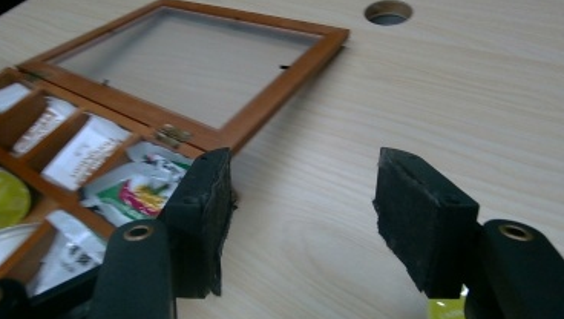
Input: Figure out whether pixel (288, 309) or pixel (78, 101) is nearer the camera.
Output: pixel (288, 309)
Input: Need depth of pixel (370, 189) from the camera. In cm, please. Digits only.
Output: 23.0
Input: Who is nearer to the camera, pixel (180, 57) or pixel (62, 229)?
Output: pixel (62, 229)
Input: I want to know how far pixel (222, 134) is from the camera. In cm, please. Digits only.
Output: 21.5
